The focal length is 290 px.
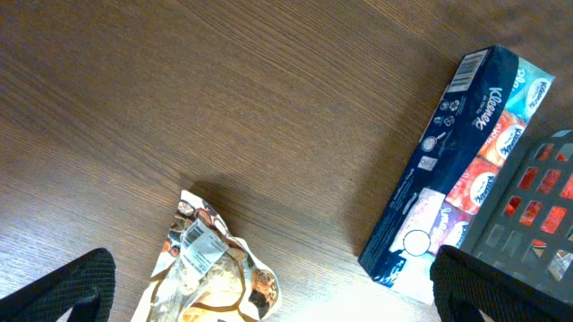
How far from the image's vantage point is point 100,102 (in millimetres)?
282

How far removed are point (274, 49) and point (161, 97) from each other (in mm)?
124

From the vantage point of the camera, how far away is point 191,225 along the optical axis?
297 millimetres

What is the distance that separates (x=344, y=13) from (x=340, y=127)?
0.393 feet

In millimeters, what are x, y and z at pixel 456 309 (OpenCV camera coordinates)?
(47, 41, 80)

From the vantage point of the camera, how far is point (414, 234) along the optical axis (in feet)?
0.946

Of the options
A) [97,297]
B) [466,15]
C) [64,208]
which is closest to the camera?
[97,297]

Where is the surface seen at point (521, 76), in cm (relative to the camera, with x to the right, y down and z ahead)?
(22.9, -8.4, 28.1)

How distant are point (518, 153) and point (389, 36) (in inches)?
8.33

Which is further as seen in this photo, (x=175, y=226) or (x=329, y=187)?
(x=329, y=187)

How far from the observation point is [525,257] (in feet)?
0.890

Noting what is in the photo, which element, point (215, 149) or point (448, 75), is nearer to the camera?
point (215, 149)

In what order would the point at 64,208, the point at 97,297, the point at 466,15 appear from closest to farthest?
1. the point at 97,297
2. the point at 64,208
3. the point at 466,15

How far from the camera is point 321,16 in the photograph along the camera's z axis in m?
0.303

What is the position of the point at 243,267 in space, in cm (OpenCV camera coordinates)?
(-4.0, 9.9, 27.0)

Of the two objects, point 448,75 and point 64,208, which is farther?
point 448,75

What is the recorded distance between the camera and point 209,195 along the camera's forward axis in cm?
31.0

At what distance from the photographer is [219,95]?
0.298 meters

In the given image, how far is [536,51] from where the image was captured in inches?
13.61

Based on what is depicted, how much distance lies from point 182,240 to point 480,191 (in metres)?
0.304

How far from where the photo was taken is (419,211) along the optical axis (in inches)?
11.36

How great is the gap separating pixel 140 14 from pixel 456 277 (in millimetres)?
323

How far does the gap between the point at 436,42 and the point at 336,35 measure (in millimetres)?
118
